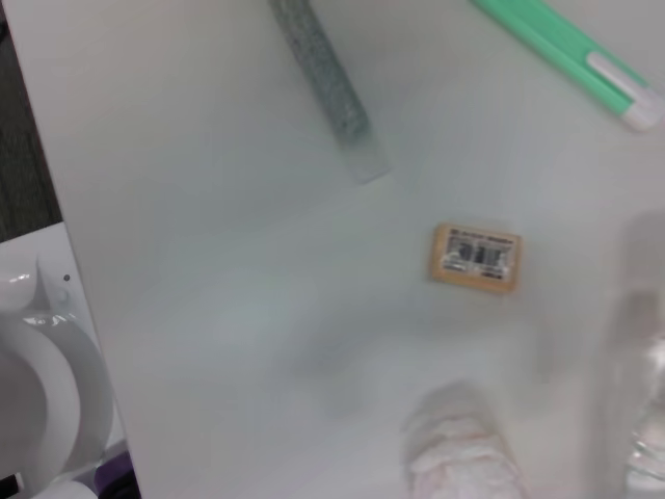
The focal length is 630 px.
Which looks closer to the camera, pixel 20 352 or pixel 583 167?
pixel 583 167

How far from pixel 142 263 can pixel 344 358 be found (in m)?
0.089

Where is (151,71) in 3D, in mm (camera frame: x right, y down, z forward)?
(-78, -75, 264)

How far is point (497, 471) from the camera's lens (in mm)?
238

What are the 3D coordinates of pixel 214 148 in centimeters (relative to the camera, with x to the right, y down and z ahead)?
(-5.1, -4.2, 25.9)

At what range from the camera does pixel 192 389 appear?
0.248 metres

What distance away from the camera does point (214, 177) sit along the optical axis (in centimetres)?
25.7

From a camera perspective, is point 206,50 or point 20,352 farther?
point 20,352

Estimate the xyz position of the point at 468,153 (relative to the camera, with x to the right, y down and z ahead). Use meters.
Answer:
(0.052, -0.039, 0.253)

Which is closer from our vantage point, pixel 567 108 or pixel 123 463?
pixel 567 108

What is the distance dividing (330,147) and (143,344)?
0.109 metres

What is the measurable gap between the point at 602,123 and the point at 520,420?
0.397 feet

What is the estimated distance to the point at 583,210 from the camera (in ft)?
0.815

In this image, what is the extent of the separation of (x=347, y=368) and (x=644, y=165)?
0.141 metres

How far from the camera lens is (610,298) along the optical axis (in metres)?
0.244

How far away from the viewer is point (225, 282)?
9.92 inches

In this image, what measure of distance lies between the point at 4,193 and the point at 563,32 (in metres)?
0.978

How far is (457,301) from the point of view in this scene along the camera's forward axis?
247 millimetres

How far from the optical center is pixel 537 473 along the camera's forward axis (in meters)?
0.238

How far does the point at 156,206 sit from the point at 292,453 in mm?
112

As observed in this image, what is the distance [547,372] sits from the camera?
0.794 ft
